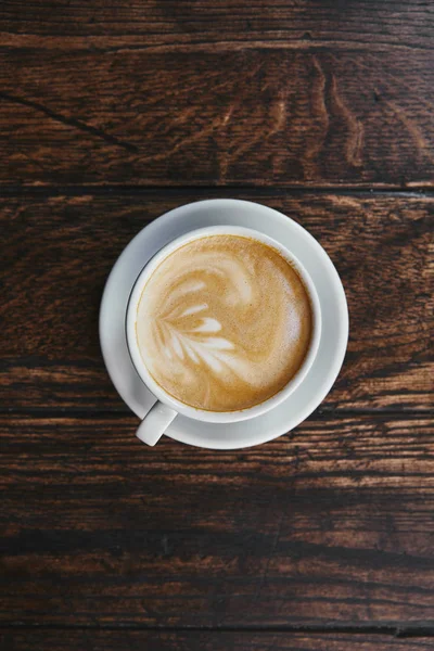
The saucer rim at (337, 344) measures 0.15 m across.
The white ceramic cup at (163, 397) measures 0.11 m across.
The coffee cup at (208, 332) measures 0.11 m across.
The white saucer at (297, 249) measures 0.15 m across.
